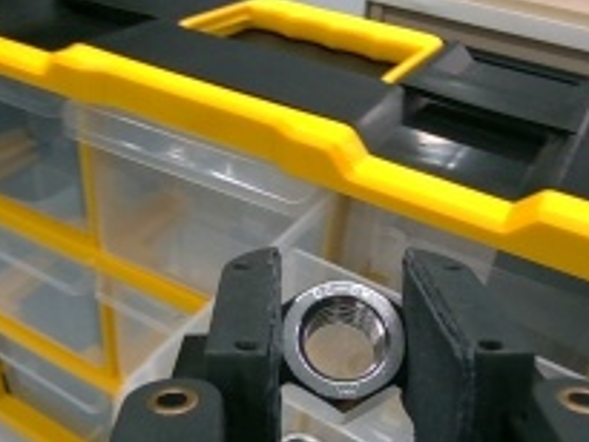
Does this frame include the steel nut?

Yes

